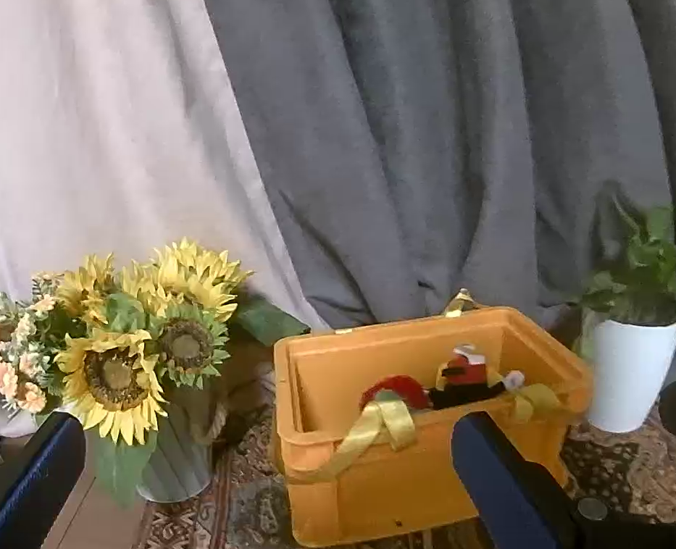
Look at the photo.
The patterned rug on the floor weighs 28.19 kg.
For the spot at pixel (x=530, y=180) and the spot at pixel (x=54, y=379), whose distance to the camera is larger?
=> The spot at pixel (x=530, y=180)
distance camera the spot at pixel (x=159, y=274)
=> Around 16.3 inches
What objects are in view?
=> There are artificial-looking sunflowers in a metal bucket, an orange crate with a gold ribbon and red items inside, and a leafy plant in a white pot.
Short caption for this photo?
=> Orange crate between flowers and a plant
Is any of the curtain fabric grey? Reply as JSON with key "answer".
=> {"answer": "yes"}
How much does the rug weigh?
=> The rug weighs 28.19 kg.
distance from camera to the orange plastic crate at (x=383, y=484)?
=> Around 14.1 inches
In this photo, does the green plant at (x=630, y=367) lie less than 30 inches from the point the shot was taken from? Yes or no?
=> Yes
